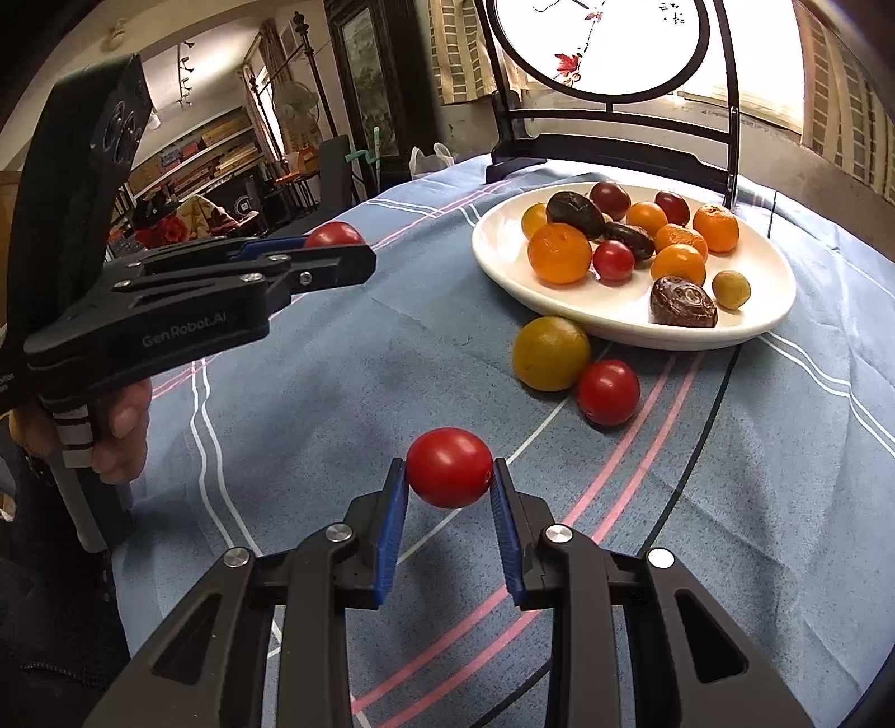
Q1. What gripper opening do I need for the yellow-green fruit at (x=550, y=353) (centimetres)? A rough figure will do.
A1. ~4 centimetres

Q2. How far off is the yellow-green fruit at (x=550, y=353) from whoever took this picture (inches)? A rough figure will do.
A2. ~6 inches

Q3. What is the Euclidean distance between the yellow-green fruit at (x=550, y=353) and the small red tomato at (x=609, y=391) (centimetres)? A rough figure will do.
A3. ~3 centimetres

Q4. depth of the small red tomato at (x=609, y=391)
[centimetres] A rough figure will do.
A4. ~14 centimetres

